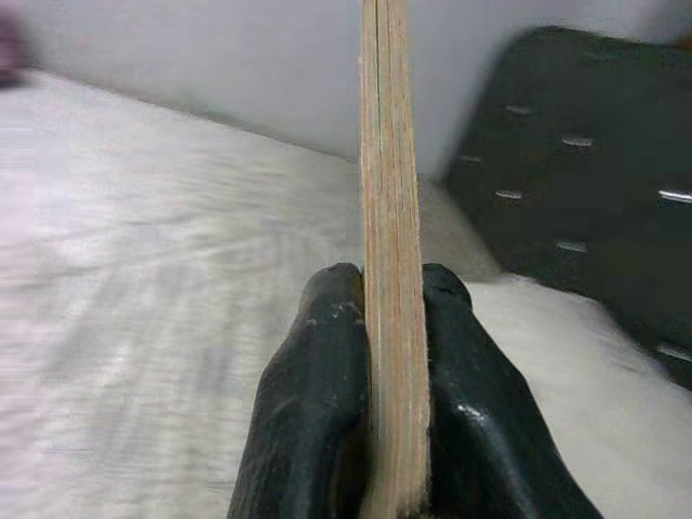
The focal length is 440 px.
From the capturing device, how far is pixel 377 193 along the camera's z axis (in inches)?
3.11

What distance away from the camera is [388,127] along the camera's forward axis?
0.09m

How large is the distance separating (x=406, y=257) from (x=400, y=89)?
40 mm

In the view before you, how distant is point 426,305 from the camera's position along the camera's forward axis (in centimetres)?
7.7

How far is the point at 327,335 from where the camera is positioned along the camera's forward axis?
0.225 feet

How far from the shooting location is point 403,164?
0.08 meters

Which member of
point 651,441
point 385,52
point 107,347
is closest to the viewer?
point 385,52

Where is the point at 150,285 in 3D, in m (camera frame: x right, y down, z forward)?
(-0.300, 0.041, 0.662)

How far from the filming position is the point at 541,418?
61 millimetres

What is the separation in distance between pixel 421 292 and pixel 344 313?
0.043 ft

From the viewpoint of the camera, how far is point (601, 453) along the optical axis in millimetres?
453

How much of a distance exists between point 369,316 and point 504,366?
0.071 ft

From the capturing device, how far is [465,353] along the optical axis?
2.56 inches

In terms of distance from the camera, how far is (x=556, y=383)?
526mm

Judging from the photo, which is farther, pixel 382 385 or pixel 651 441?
pixel 651 441

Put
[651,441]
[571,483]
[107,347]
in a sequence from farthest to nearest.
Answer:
[107,347] → [651,441] → [571,483]

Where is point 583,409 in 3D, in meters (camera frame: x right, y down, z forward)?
(0.262, 0.169, 0.493)

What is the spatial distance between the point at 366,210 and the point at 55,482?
1.576 feet

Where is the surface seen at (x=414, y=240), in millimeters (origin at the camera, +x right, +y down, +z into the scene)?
(11, -3, 74)

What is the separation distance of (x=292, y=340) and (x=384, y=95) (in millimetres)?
52

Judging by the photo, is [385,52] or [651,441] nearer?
[385,52]

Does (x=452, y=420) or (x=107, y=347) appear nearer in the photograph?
(x=452, y=420)

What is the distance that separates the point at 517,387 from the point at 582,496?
0.01 metres
